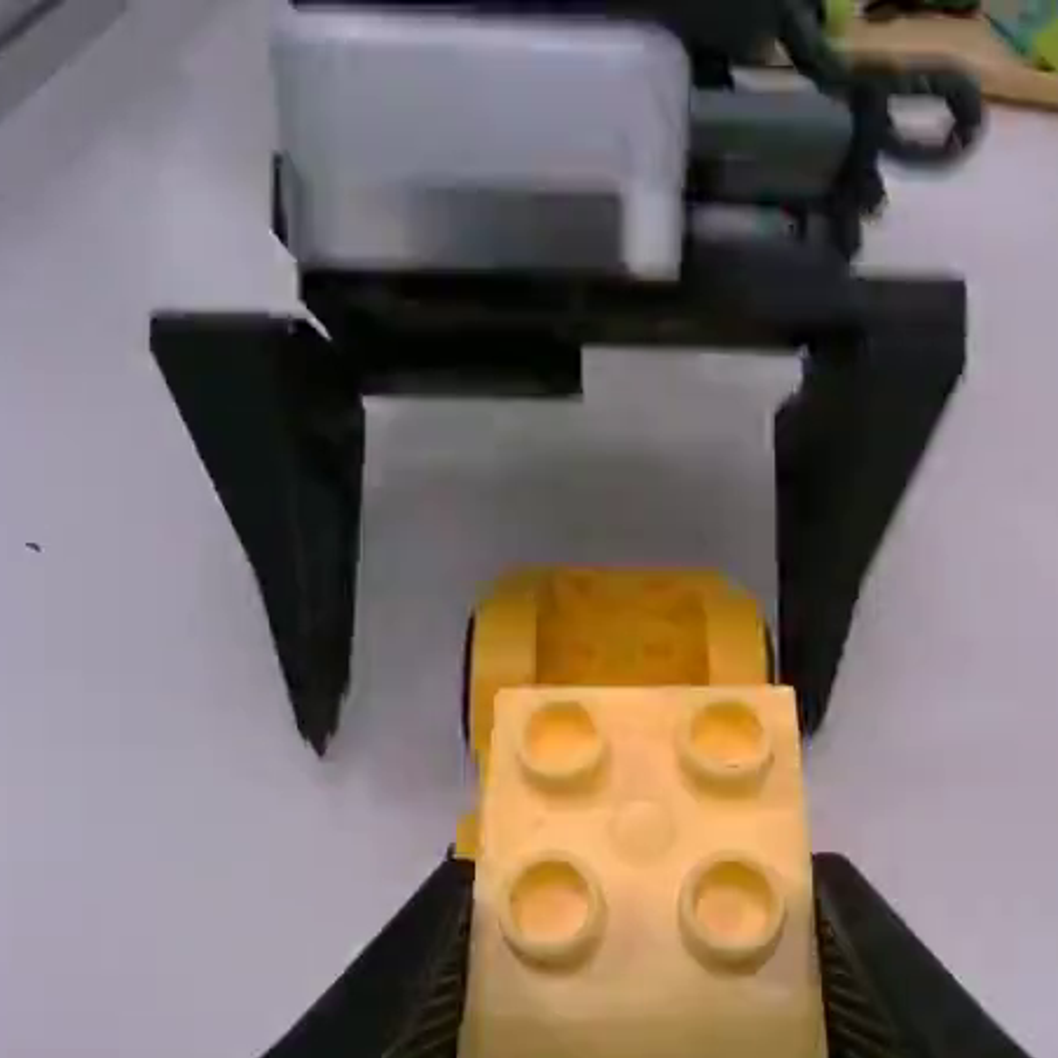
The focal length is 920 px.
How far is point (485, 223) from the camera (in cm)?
9.5
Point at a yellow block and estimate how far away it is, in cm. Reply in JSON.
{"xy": [640, 965], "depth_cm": 8.1}
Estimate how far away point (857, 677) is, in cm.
21.0
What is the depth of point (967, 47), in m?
0.407
